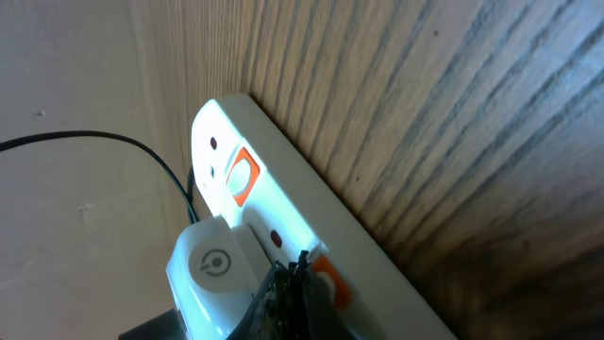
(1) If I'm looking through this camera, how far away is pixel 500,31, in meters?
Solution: 0.058 m
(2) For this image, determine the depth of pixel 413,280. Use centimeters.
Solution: 9.5 cm
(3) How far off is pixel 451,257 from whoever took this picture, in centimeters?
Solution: 8.1 cm
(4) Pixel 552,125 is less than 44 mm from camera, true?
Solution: No
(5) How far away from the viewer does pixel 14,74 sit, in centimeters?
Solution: 31.5 cm
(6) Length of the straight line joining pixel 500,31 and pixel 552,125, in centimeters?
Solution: 2.0 cm
